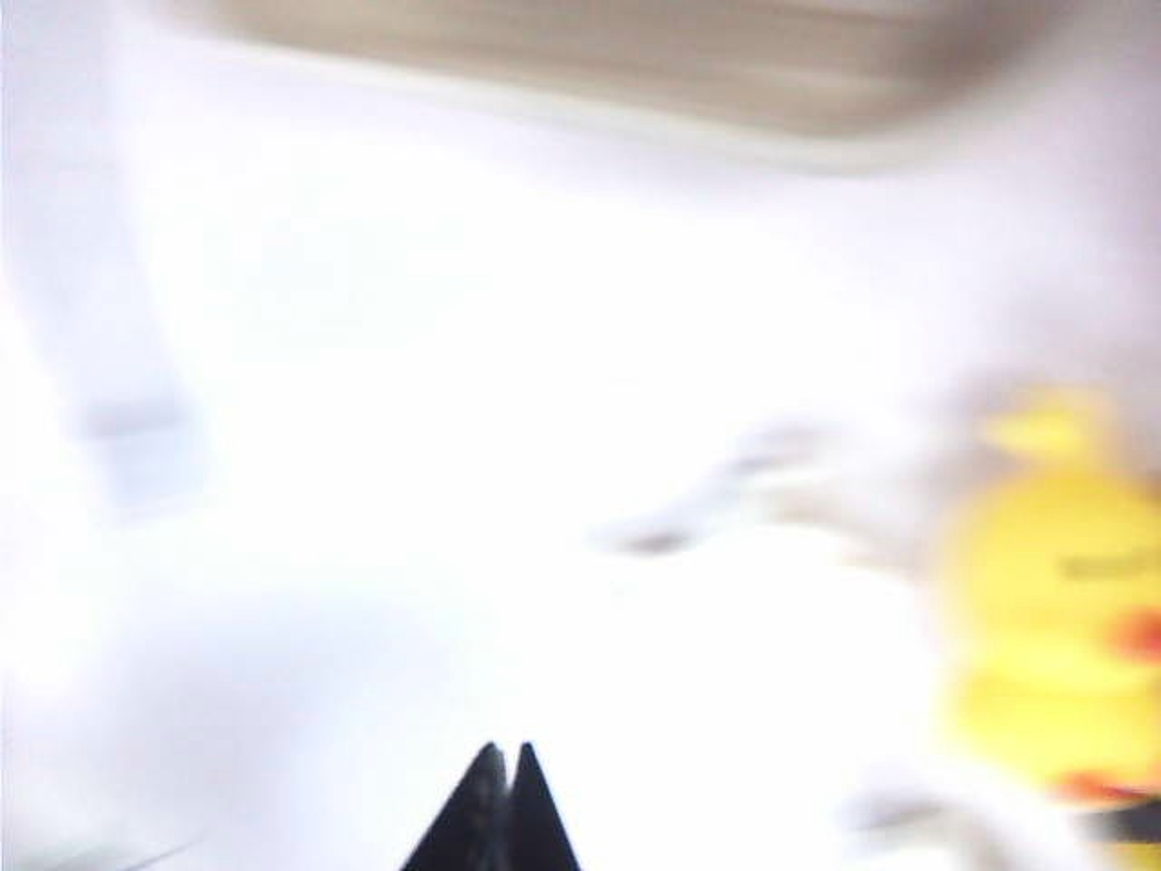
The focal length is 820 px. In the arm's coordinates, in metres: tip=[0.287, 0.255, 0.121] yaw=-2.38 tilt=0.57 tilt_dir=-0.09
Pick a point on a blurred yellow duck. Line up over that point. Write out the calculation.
Blurred yellow duck: pixel (1062, 601)
Going straight down, the gripper lands at: (715, 560)
Error right in the image ≈ 0.064 m
Error up in the image ≈ 0.001 m
Image right, in the arm's axes = (cos(yaw), sin(yaw)) = (cos(-2.38), sin(-2.38)) = (-0.724, -0.690)
Image up, in the arm's axes = (-sin(yaw), cos(yaw)) = (0.690, -0.724)
Move = error right · image right + error up · image up = 0.064 · (-0.724, -0.690) + 0.001 · (0.690, -0.724) = (-0.046, -0.045) m
New position = tip + move = (0.287, 0.255) + (-0.046, -0.045) = (0.241, 0.210) m
Distance to move = √((-0.046)² + (-0.045)²) = 0.064 m
Already lined up (within 0.02 m)? 0.064 ≥ 0.02, so no
